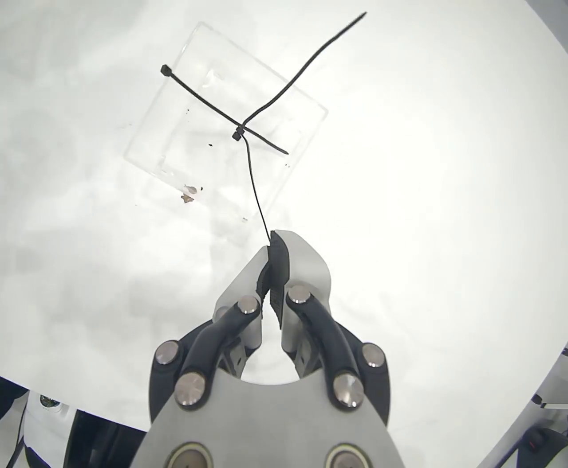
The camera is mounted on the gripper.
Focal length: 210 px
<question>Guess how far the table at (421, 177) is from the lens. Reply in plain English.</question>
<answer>The table at (421, 177) sits 20 cm from the camera.</answer>
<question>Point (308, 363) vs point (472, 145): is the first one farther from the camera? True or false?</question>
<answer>false</answer>
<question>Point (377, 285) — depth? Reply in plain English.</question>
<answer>Along the camera's viewing axis, point (377, 285) is 21 cm out.</answer>
